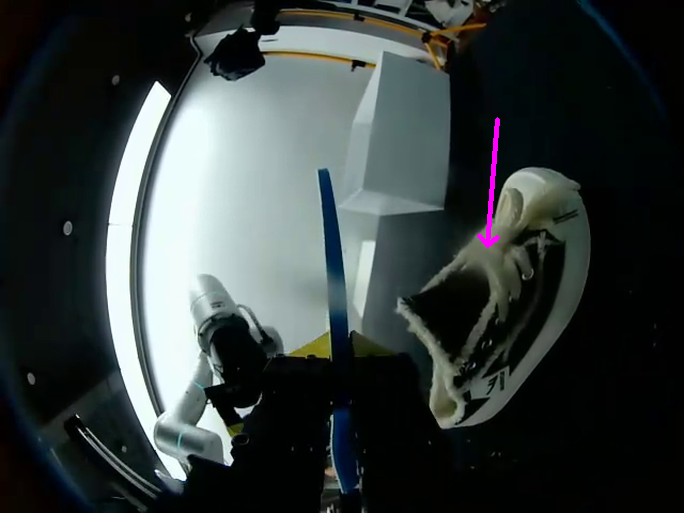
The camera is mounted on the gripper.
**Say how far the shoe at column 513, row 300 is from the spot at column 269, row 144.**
Estimated: 1.69 m.

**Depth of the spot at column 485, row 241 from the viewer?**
0.13 m from the camera.

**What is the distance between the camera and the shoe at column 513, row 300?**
The depth is 0.11 m.

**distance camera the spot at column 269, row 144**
1.44 m, roughly.

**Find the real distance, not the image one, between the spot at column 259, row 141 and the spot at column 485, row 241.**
Approximately 1.69 m.

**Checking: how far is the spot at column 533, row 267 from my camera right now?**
The depth is 0.11 m.

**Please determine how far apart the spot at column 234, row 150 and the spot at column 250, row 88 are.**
Roughly 0.58 m in a straight line.

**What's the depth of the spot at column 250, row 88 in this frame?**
1.36 m.

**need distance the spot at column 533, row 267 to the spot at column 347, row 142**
My estimate is 1.62 m.

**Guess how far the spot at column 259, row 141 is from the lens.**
Approximately 1.43 m.

